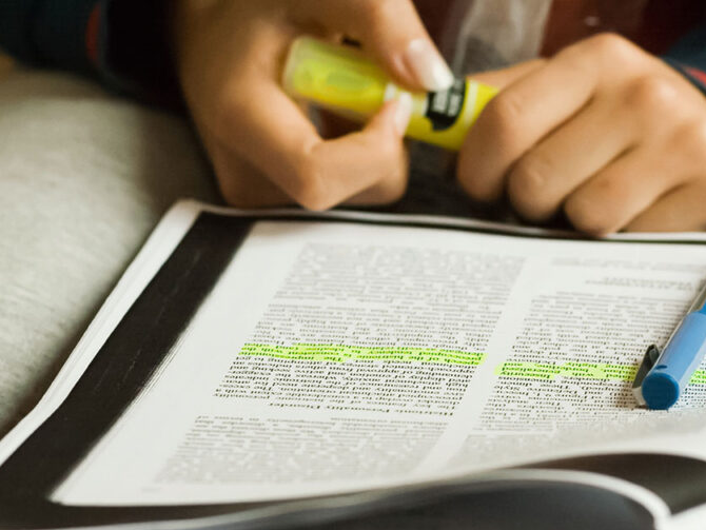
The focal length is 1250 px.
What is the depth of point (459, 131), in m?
0.405
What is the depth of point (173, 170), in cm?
45.6
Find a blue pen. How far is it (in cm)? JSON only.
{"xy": [692, 333], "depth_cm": 33.5}
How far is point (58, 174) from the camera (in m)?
0.422
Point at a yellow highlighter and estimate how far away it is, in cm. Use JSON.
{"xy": [375, 89], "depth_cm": 39.7}
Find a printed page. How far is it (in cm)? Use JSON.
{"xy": [468, 362], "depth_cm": 33.7}
